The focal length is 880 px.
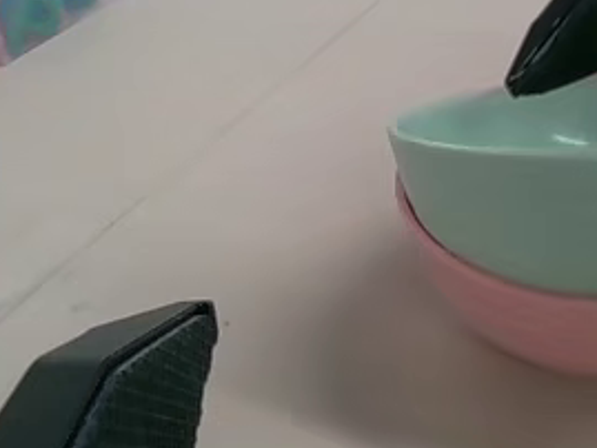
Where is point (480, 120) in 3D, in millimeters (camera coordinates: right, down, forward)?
(63, -35, 296)

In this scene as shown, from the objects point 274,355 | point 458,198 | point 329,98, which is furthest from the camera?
point 329,98

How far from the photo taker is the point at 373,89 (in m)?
0.45

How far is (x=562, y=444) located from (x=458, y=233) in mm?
69

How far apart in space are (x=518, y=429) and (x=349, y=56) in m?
0.28

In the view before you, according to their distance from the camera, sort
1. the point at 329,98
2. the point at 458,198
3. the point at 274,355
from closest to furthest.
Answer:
the point at 458,198 → the point at 274,355 → the point at 329,98

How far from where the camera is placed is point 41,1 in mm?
584

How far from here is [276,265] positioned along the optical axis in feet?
1.14

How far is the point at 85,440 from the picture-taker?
71 mm

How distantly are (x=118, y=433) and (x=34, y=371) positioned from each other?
1.0 cm

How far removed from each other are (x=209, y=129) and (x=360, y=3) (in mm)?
157

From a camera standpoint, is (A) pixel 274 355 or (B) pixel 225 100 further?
(B) pixel 225 100

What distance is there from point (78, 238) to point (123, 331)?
0.31 metres

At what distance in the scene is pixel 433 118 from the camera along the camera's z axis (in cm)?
28.9

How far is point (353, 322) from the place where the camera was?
307 mm

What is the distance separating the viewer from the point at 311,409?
0.920ft

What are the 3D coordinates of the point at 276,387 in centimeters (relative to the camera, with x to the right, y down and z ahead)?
(-0.6, 5.4, 29.2)

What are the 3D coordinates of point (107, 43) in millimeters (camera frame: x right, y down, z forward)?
(-114, -110, 562)

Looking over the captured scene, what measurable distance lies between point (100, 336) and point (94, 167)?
36.3cm

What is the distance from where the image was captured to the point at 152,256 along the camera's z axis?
37.0 centimetres

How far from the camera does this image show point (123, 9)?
608 millimetres

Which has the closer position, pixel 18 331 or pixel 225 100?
pixel 18 331
